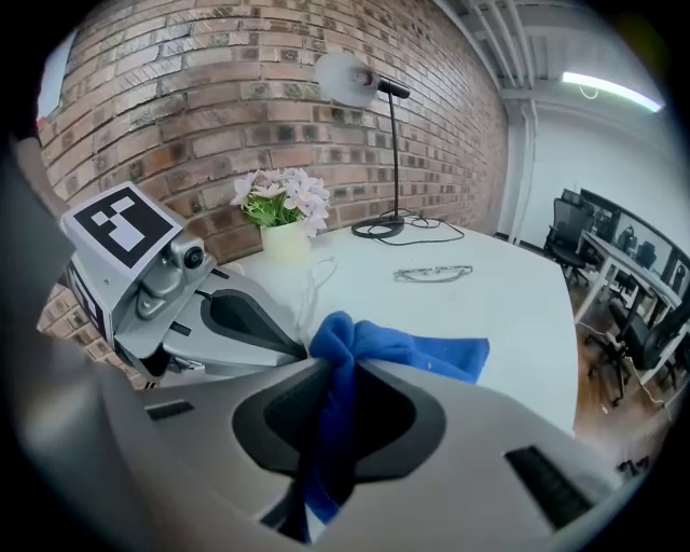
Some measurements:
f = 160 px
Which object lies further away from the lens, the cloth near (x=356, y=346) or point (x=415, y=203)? Point (x=415, y=203).
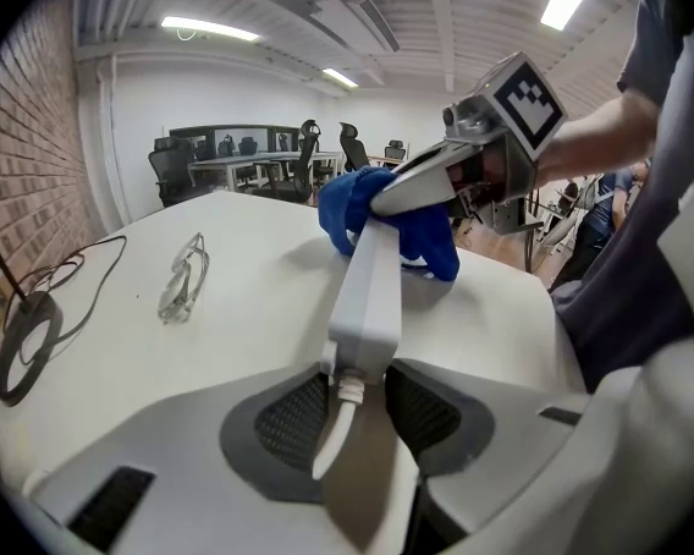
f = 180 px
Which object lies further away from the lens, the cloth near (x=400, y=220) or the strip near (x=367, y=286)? The cloth.
